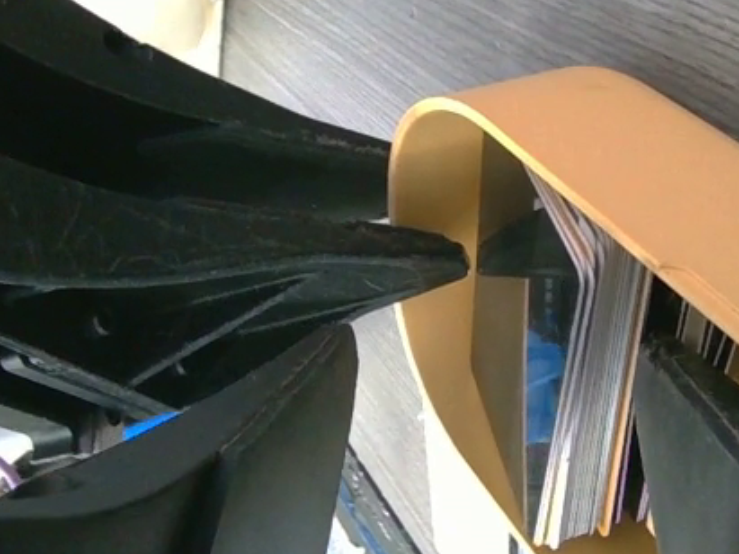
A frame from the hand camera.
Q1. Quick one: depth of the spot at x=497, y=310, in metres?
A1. Roughly 0.175 m from the viewpoint.

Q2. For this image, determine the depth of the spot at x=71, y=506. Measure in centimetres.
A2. Approximately 6.7 cm.

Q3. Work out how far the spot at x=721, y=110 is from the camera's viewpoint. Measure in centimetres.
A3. The camera is 13.5 cm from the spot at x=721, y=110.

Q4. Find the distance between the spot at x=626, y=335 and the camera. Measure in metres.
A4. Maybe 0.136 m.

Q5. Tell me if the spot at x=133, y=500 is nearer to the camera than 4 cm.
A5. No.

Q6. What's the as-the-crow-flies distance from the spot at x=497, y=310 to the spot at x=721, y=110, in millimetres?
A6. Somewhere around 66 mm.

